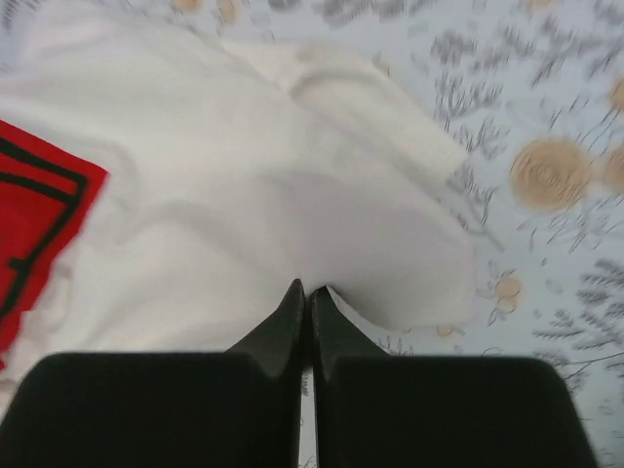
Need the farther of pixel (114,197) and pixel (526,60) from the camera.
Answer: Pixel (114,197) is deeper.
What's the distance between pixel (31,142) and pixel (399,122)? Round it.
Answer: Around 23 cm, point to point.
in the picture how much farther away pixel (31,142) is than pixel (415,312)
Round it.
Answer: It's 4 cm farther away.
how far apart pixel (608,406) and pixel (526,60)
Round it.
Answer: Roughly 20 cm in a straight line.
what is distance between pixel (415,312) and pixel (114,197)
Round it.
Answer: Looks like 20 cm.
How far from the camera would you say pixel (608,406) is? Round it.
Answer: It's about 21 cm away.
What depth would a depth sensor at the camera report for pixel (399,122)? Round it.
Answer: 21 cm.
